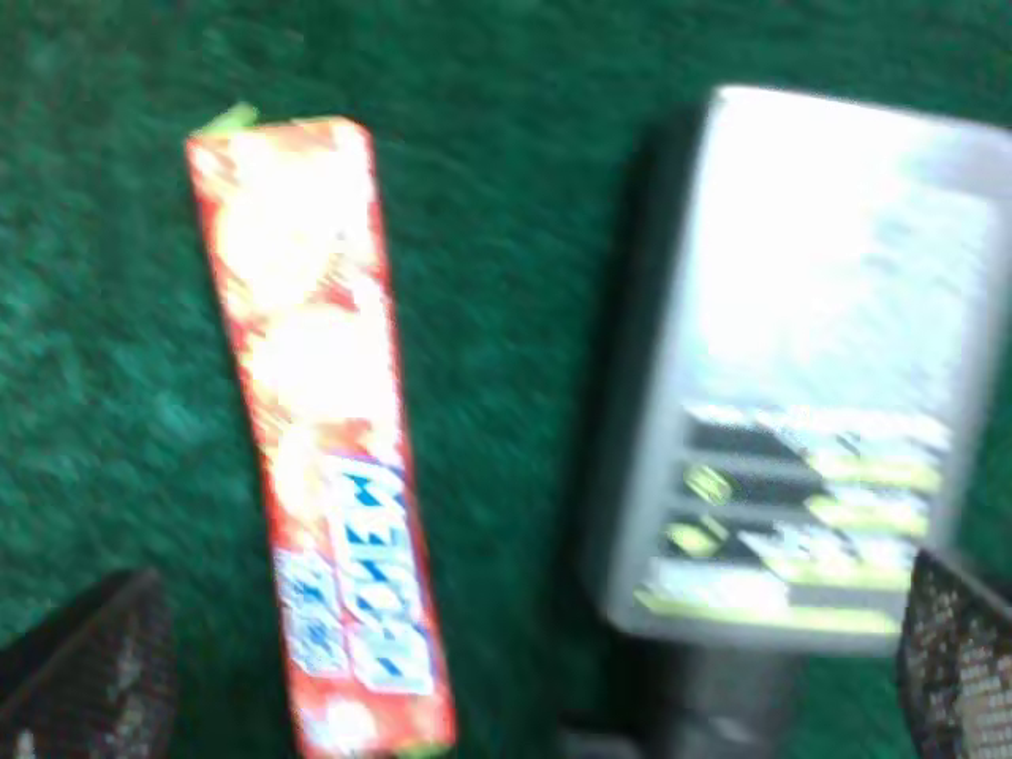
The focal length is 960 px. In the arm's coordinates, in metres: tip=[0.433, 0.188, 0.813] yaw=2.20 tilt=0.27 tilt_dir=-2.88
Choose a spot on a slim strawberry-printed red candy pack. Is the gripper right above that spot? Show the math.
Slim strawberry-printed red candy pack: pixel (286, 190)
Where the gripper would land: (471, 473)
Offset right in the picture ≈ -0.034 m
Offset up in the picture ≈ 0.055 m
Picture right, in the arm's axes = (cos(yaw), sin(yaw)) = (cos(2.20), sin(2.20)) = (-0.589, 0.808)
Picture up, in the arm's axes = (-sin(yaw), cos(yaw)) = (-0.808, -0.589)
Move = offset right × picture right + offset up × picture up = -0.034 × (-0.589, 0.808) + 0.055 × (-0.808, -0.589) = (-0.024, -0.060) m
Goal = tip + move = (0.433, 0.188) + (-0.024, -0.060) = (0.409, 0.128) m
Length of the move = √((-0.024)² + (-0.060)²) = 0.065 m
Lined up (within 0.02 m)? 0.065 ≥ 0.02, so no
